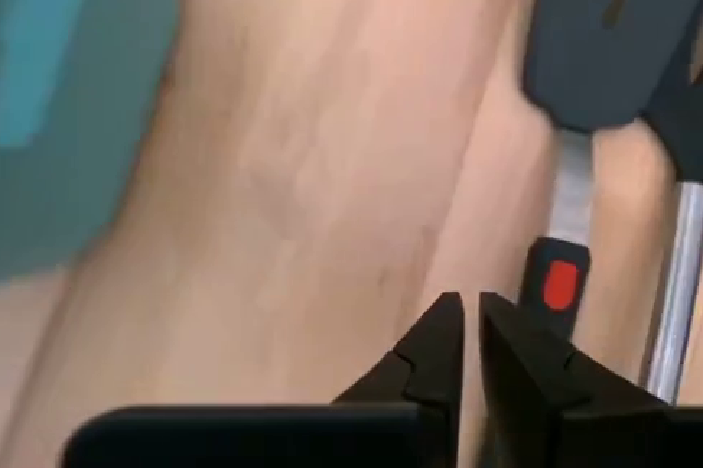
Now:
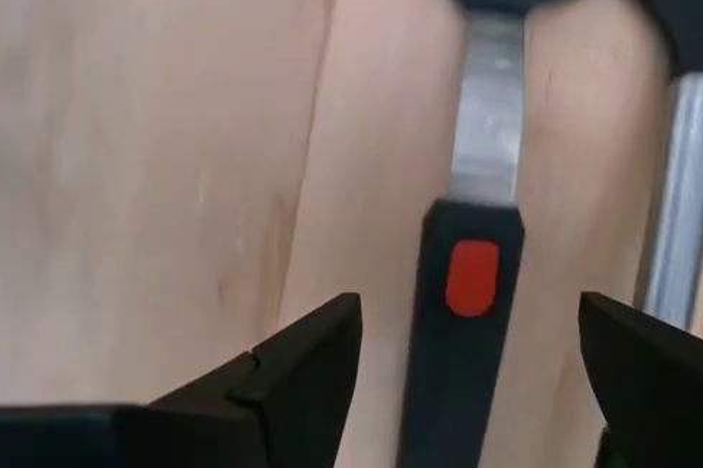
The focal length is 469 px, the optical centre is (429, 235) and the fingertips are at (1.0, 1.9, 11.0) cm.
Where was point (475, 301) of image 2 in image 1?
[561, 299]
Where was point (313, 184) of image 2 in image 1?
[452, 221]
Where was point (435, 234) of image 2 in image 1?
[537, 257]
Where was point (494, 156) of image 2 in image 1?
[576, 214]
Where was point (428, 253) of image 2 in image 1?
[532, 268]
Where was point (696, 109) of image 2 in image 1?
[692, 202]
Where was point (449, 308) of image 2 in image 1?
[545, 303]
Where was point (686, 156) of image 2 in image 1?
[686, 229]
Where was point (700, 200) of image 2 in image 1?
[695, 255]
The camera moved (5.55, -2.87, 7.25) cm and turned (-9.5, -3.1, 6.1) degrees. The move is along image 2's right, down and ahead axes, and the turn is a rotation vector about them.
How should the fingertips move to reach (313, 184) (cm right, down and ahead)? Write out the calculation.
Match in image 1: (452, 221)
Lens distortion: small
Without the rotation = (452, 221) rotated by (9.5, 3.1, -6.1) degrees = (472, 138)
Shift in x = 472 - 313 = 159 px
Pixels from centre = 472 - 429 = 43 px
Depth = (focal length * move right - pixels from centre * move ahead) / shift = (469 * 5.55 - 43 * 7.25) / 159 = (2602.95 - 311.75) / 159 = 2291.2 / 159 = 14.4 cm
Right of the camera = (x - centre x) * depth / focal length = (313 - 429) * 14.4 / 469 = -3.6 cm
Down from the camera = (y - centre y) * depth / focal length = (184 - 235) * 14.4 / 469 = -1.6 cm
Offset = (right, down, depth) - fingertips = (-3.6, -1.6, 14.4) - (1.0, 1.9, 11.0) = (-4.6, -3.5, 3.4) cm
Between the fingers? no
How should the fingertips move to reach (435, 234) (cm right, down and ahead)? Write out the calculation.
Match in image 1: (537, 257)
Lens distortion: small
Without the rotation = (537, 257) rotated by (9.5, 3.1, -6.1) degrees = (563, 166)
Shift in x = 563 - 435 = 128 px
Pixels from centre = 563 - 429 = 134 px
Depth = (focal length * move right - pixels from centre * move ahead) / shift = (469 * 5.55 - 134 * 7.25) / 128 = (2602.95 - 971.5) / 128 = 1631.45 / 128 = 12.7 cm
Right of the camera = (x - centre x) * depth / focal length = (435 - 429) * 12.7 / 469 = 0.2 cm
Down from the camera = (y - centre y) * depth / focal length = (234 - 235) * 12.7 / 469 = 0.0 cm
Offset = (right, down, depth) - fingertips = (0.2, 0.0, 12.7) - (1.0, 1.9, 11.0) = (-0.8, -1.9, 1.7) cm
Between the fingers? no
